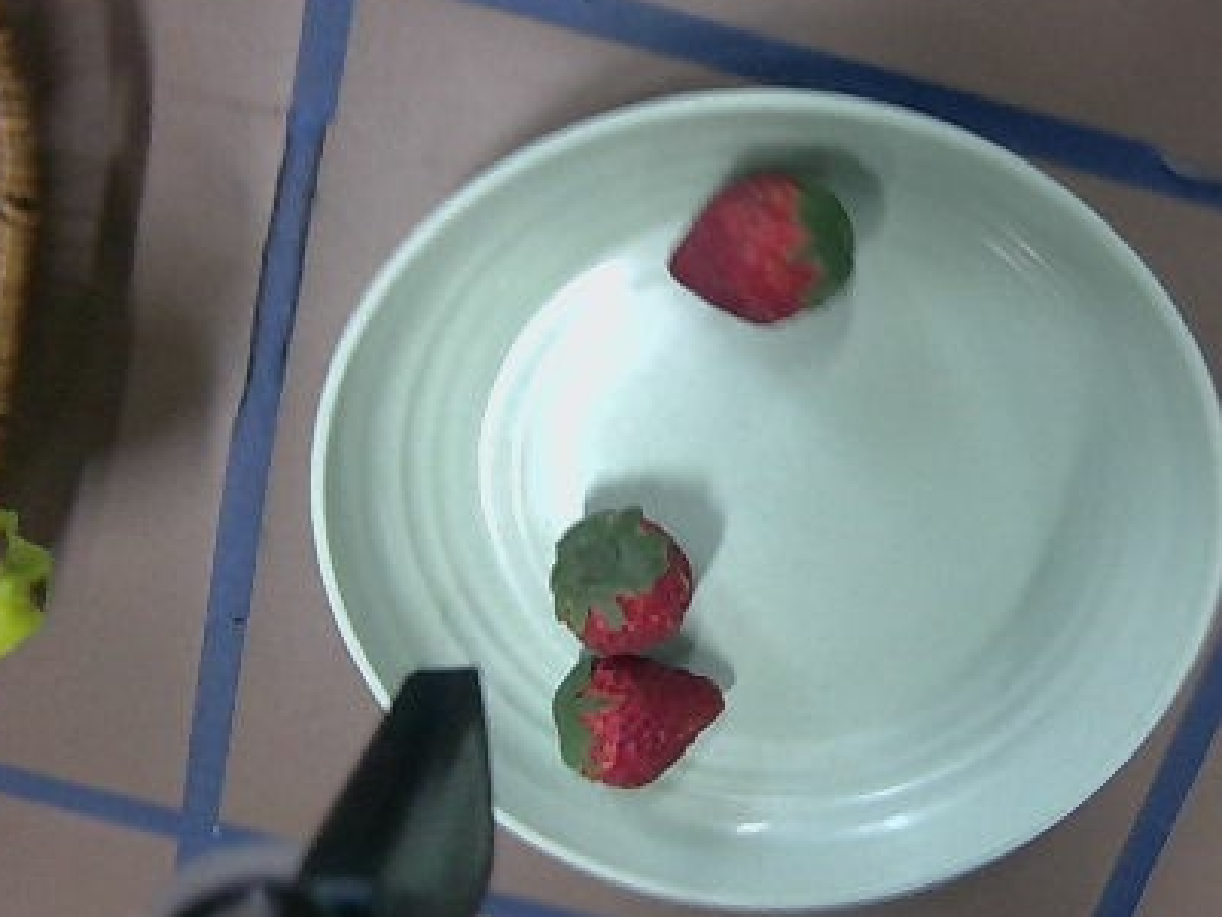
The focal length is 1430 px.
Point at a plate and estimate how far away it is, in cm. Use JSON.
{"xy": [946, 488], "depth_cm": 32.0}
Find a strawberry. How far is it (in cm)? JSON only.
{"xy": [769, 248], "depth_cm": 27.9}
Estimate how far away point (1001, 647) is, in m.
0.33
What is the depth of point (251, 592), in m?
0.35
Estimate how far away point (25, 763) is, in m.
0.37
